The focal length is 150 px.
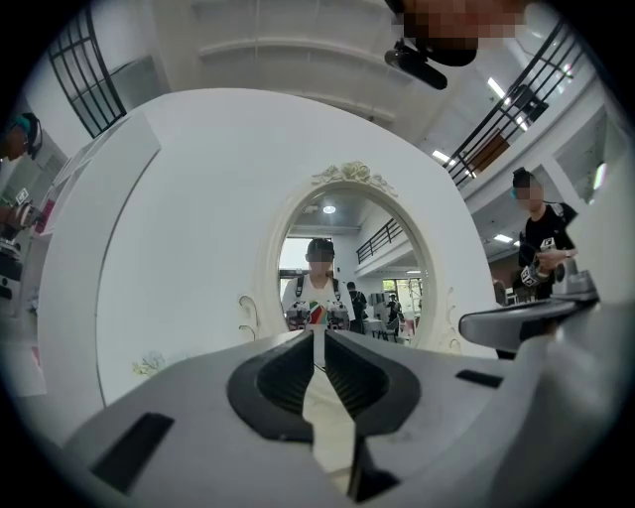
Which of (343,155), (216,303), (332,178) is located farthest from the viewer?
(343,155)

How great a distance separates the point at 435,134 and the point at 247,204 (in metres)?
5.412

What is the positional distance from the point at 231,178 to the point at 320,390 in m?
0.657

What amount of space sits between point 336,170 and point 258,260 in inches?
14.58

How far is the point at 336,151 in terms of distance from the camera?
0.575 meters

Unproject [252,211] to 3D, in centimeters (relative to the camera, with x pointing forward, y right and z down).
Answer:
(40.8, -19.2, -12.5)

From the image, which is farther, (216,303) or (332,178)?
(332,178)

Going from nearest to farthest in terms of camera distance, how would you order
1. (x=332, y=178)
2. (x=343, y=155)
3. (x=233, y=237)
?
(x=233, y=237) → (x=332, y=178) → (x=343, y=155)

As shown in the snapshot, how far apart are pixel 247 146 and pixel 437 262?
2.747ft

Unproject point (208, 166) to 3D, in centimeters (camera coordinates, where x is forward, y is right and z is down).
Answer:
(45.3, -42.3, -34.3)

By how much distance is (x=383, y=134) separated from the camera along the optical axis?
2.558 feet

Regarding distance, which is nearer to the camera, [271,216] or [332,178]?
[271,216]

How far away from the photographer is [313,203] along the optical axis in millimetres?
445

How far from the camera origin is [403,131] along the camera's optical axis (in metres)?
3.176

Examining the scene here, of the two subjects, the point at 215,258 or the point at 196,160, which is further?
the point at 196,160

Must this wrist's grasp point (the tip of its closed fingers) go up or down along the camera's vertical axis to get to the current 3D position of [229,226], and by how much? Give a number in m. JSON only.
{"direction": "up", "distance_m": 0.132}

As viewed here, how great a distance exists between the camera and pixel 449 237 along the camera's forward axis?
538 mm

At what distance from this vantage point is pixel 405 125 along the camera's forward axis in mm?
3002

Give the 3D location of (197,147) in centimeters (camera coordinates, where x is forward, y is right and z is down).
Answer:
(48.6, -55.2, -49.4)

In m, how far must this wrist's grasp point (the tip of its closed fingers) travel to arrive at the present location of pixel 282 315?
0.227

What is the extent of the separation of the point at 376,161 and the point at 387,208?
0.290 meters

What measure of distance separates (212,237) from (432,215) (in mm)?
826

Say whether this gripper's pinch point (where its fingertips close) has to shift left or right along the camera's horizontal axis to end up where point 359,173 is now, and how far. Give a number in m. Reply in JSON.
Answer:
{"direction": "right", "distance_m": 0.133}

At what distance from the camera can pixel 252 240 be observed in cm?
37.4

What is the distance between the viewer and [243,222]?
39.1 centimetres

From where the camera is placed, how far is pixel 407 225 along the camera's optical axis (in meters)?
0.478

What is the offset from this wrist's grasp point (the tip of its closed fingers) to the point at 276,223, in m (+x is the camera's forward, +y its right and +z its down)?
(0.255, -0.113, -0.131)
